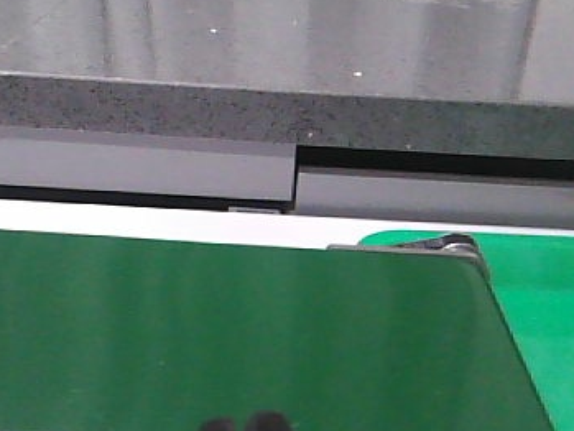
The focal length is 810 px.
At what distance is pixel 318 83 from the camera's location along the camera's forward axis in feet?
1.885

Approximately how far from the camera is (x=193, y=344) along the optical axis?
1.048ft

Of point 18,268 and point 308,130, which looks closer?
point 18,268

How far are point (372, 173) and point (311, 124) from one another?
6.3 cm

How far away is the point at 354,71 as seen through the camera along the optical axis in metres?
0.608

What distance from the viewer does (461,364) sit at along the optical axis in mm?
321

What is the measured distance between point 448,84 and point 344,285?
0.879 feet

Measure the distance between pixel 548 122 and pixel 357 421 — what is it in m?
0.343

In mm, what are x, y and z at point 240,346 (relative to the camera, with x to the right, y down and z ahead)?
(-18, 52, 321)

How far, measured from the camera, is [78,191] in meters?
0.595

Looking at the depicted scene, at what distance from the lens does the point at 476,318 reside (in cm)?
35.3

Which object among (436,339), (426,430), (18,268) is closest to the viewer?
(426,430)

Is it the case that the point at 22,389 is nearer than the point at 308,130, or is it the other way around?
the point at 22,389

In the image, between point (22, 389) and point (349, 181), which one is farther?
point (349, 181)

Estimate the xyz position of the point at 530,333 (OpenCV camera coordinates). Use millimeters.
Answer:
(141, 69, 479)

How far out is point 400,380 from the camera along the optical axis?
1.011ft

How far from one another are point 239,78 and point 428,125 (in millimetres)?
135

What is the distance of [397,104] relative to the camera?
0.556m

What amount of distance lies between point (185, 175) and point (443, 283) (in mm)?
263

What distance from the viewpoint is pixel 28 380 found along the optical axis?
0.954 ft

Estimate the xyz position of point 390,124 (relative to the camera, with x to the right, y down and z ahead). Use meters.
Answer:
(0.070, -0.062, 0.562)

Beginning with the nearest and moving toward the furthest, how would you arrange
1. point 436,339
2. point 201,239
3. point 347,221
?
point 436,339 < point 201,239 < point 347,221

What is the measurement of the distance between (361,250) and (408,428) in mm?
133
